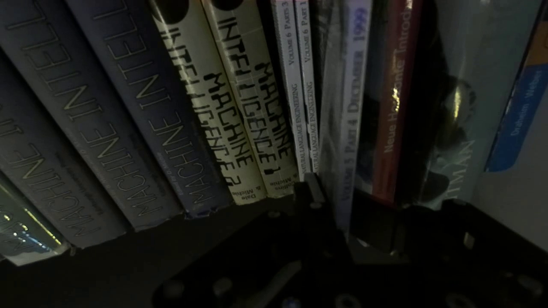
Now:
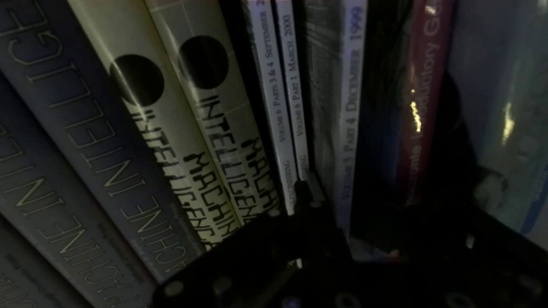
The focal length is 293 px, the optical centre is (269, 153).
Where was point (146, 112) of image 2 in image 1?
[172, 30]
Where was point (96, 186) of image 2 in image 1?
[128, 97]
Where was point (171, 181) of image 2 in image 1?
[192, 99]
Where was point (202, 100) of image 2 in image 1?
[221, 21]
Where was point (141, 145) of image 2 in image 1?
[168, 62]
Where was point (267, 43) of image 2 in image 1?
out of view
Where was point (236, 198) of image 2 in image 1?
[249, 121]
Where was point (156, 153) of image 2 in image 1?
[180, 71]
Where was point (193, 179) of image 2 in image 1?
[211, 97]
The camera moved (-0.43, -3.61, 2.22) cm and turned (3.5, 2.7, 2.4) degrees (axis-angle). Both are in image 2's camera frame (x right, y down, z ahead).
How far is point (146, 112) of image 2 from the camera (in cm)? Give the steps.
Match in image 1: (172, 30)
Lens distortion: small
Corrected for the turn = (172, 30) rotated by (-3.5, -2.7, -2.4) degrees = (154, 53)
Disparity in y = 53 − 112 = -59 px
Pixels from centre = 53 − 153 = -100 px
Depth = (focal length × move down − pixels from centre × move ahead) / disparity = (293 × (-3.61) − (-100) × 2.22) / (-59) = (-1057.73 − (-222)) / (-59) = -835.73 / (-59) = 14.2 cm
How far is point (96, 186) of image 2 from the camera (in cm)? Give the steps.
Match in image 1: (128, 97)
Lens distortion: small
Corrected for the turn = (128, 97) rotated by (-3.5, -2.7, -2.4) degrees = (110, 121)
Disparity in y = 121 − 186 = -65 px
Pixels from centre = 121 − 153 = -32 px
Depth = (focal length × move down − pixels from centre × move ahead) / disparity = (293 × (-3.61) − (-32) × 2.22) / (-65) = (-1057.73 − (-71.04)) / (-65) = -986.69 / (-65) = 15.2 cm
